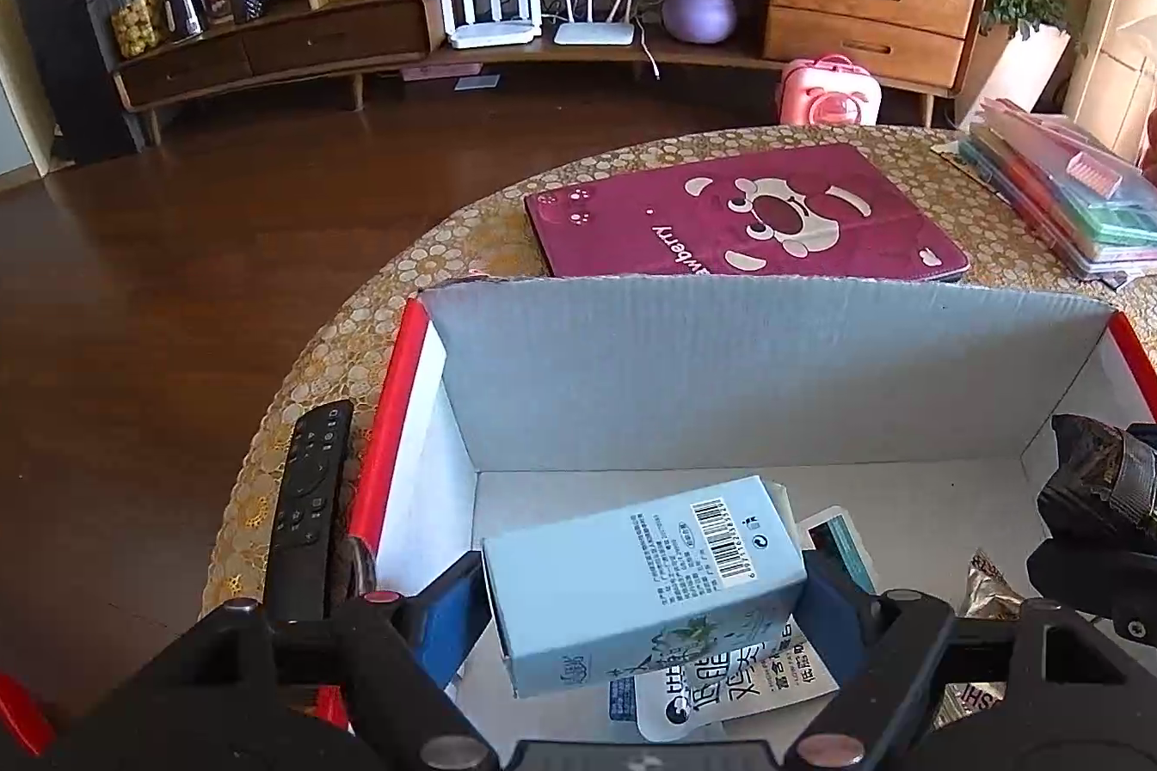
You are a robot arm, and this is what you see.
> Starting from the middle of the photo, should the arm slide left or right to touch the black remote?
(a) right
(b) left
b
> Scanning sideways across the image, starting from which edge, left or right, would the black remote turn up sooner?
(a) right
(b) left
b
